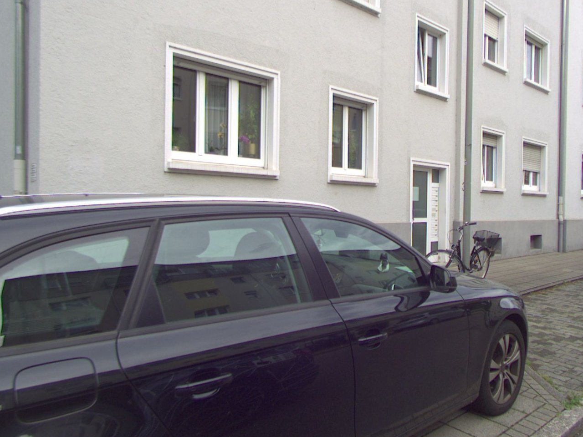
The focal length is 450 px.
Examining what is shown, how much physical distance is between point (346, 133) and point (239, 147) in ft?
7.31

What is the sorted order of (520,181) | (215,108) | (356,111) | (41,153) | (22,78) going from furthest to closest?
(520,181), (356,111), (215,108), (22,78), (41,153)

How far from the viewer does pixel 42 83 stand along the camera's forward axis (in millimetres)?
4957

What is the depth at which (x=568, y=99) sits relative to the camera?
14.2 metres

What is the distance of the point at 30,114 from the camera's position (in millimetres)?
5318

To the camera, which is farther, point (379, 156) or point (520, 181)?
point (520, 181)

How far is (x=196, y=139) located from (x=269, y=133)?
121 cm

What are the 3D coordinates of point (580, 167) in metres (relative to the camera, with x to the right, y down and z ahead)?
(9.78, -1.67, 14.88)

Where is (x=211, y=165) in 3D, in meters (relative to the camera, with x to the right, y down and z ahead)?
(-1.10, -0.71, 6.22)

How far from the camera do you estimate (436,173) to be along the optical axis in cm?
1054

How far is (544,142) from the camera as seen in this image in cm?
1341

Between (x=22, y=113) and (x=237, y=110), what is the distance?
2745 mm

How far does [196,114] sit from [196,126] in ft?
0.52

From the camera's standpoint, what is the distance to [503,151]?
39.0 ft

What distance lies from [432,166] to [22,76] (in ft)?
26.4

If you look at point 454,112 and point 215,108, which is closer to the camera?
point 215,108

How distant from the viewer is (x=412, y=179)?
9.46m

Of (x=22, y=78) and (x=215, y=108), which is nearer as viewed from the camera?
(x=22, y=78)

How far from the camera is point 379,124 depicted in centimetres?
855

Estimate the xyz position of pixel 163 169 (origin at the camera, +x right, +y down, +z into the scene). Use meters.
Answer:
(-1.65, -0.61, 5.88)

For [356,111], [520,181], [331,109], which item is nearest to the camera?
[331,109]

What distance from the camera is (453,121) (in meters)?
10.4

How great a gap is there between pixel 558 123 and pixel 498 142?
3.92 metres
